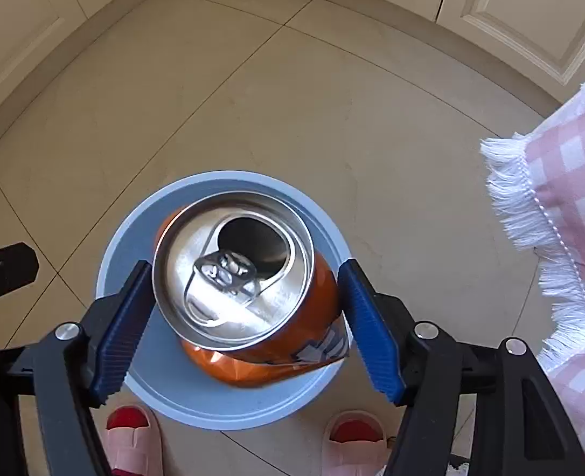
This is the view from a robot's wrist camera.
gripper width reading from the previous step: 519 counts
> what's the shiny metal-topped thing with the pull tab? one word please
can
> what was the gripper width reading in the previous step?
the gripper width reading was 519 counts.
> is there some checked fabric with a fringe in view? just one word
yes
> Guess how far the point at (443, 342) is from the lens. A rough figure will do.
8 cm.
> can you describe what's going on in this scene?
a gripper with blue pads is holding an opened orange can with a silver top, above a round light blue object. the floor is beige tile, with cream cabinet fronts along the top corners. there's pink and white checked fringed fabric on the right, and a pair of reddish-pink shoes at the bottom.
